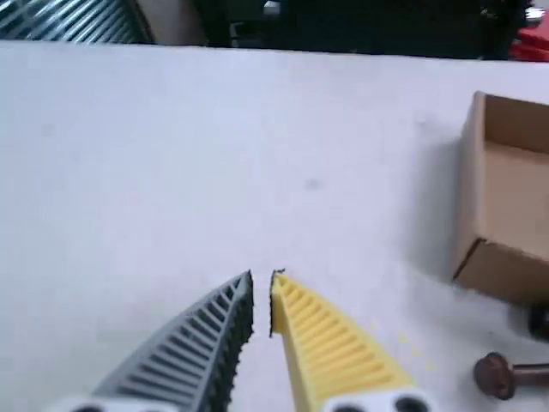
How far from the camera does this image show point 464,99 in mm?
436

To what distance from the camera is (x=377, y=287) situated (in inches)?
9.51

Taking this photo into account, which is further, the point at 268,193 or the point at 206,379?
the point at 268,193

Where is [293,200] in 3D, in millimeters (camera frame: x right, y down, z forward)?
(14, -4, 290)

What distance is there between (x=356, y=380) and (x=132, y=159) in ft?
0.865

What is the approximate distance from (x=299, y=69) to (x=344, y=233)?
25.0 cm

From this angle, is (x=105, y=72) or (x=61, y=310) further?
(x=105, y=72)

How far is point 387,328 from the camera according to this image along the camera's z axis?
0.733 feet

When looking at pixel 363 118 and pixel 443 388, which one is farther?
pixel 363 118

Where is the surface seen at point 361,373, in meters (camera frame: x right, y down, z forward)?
(0.020, 0.039, 0.090)

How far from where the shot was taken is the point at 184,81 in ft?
1.309

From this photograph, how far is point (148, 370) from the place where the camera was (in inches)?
3.48

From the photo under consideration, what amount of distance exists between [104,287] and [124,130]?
157mm

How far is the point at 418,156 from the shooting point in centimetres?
34.7

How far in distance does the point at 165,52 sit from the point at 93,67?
82 mm

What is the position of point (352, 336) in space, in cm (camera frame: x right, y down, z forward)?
(2.0, 3.4, 10.1)

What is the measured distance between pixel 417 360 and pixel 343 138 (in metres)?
0.205

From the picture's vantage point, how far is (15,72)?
1.249 ft

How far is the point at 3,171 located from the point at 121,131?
0.295 ft

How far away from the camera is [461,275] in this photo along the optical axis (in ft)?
0.802

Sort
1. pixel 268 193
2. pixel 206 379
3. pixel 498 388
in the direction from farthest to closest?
pixel 268 193 > pixel 498 388 > pixel 206 379

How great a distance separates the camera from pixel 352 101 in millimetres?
405

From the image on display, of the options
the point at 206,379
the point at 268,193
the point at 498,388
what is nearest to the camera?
the point at 206,379
